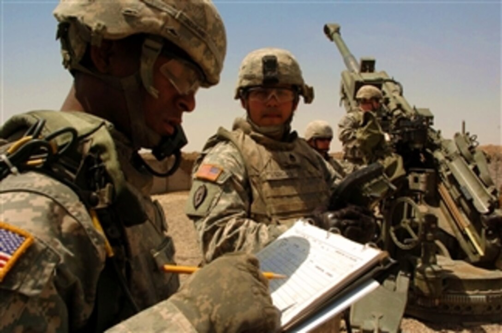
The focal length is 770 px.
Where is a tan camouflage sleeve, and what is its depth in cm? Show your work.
Location: (226, 207)
Endpoints: (212, 149), (237, 250)
Size in pixels = √((237 - 212)² + (250 - 149)²) = 104 px
Physical size ≈ 35.2 cm
Depth = focal length × physical size / size in pixels = 770 × 35.2 / 104 = 260.6 cm
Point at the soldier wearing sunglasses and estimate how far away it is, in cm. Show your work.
Location: (263, 165)
Endpoints: (249, 251), (281, 50)
Size in pixels = √((281 - 249)² + (251 - 50)²) = 204 px
Physical size ≈ 74.7 cm
Depth = focal length × physical size / size in pixels = 770 × 74.7 / 204 = 282.0 cm
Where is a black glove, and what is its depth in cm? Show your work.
Location: (349, 222)
Endpoints: (313, 216), (376, 228)
Size in pixels = √((376 - 313)² + (228 - 216)²) = 64 px
Physical size ≈ 20.2 cm
Depth = focal length × physical size / size in pixels = 770 × 20.2 / 64 = 243.0 cm
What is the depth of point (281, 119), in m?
2.920
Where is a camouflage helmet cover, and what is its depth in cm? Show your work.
Location: (283, 72)
Endpoints: (240, 65), (313, 89)
Size in pixels = √((313 - 240)² + (89 - 65)²) = 77 px
Physical size ≈ 28.8 cm
Depth = focal length × physical size / size in pixels = 770 × 28.8 / 77 = 288.0 cm
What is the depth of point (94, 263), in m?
1.640
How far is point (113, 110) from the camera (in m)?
1.894
